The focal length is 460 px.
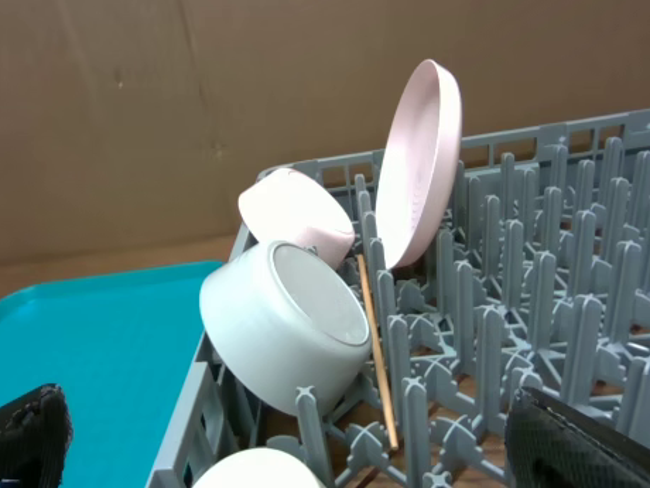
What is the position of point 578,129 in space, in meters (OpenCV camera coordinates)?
(0.280, -0.127, 0.532)

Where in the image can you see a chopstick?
[376,347]

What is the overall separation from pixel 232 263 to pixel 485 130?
0.42 meters

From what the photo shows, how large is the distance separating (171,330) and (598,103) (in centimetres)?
55.2

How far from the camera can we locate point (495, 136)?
21.02 inches

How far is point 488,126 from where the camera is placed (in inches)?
22.82

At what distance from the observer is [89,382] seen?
390 mm

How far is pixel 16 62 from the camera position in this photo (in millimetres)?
536

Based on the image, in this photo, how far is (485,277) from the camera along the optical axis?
433mm

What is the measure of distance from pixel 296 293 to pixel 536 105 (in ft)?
1.49

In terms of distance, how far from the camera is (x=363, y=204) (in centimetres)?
46.3

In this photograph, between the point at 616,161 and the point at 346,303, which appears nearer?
the point at 346,303

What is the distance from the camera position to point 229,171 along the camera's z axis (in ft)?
1.98

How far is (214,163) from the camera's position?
0.60 metres

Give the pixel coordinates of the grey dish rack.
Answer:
[571, 273]

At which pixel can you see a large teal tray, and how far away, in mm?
(62, 343), 452 mm

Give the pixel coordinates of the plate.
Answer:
(424, 159)

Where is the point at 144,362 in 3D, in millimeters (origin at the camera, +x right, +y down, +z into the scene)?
(-165, 108, 405)

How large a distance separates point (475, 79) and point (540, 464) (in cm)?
54.2

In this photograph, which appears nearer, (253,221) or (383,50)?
(253,221)

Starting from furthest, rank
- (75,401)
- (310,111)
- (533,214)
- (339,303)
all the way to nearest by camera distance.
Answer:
(310,111), (533,214), (75,401), (339,303)
